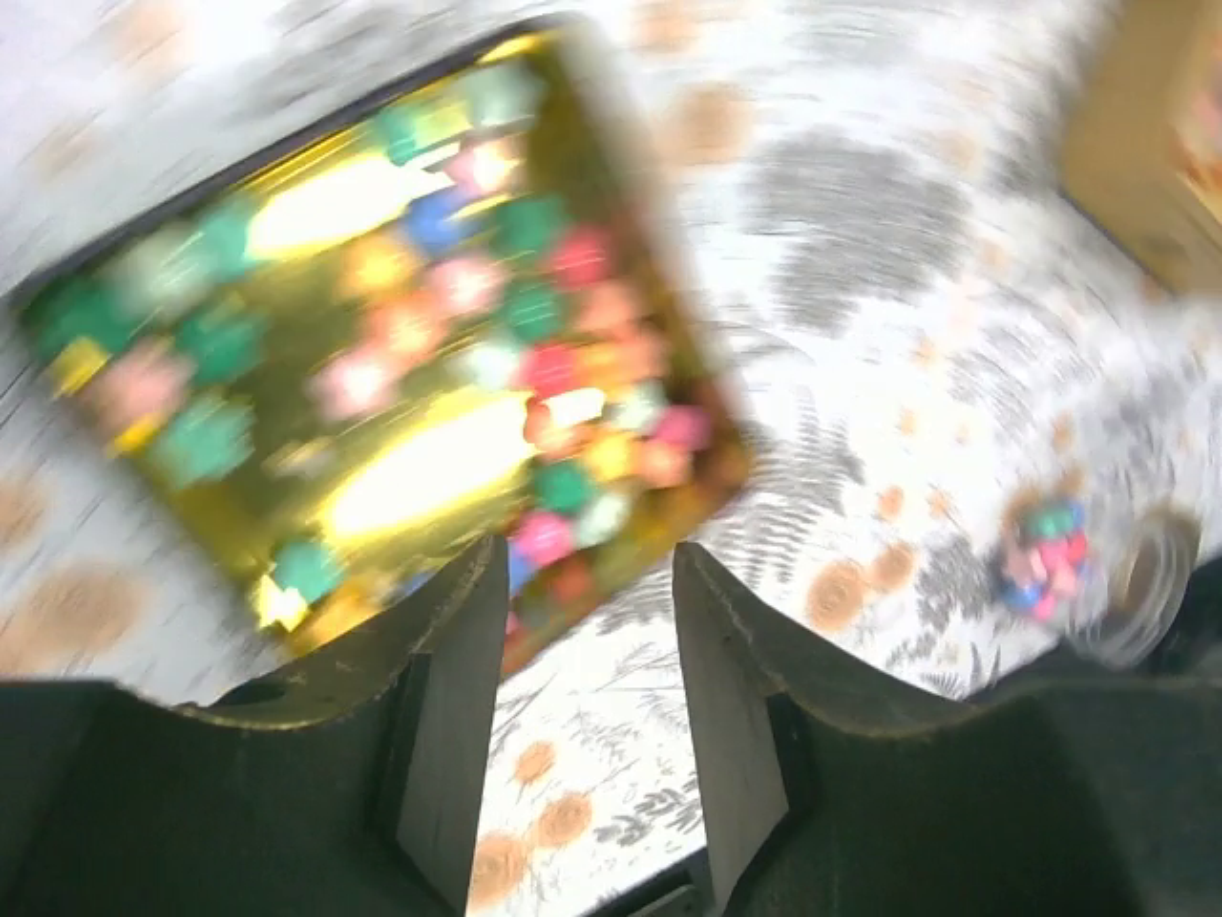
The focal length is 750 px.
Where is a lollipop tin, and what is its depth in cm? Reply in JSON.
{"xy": [396, 342], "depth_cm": 24.9}
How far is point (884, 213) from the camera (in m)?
0.341
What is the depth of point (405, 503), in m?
0.267
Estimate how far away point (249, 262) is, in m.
0.228
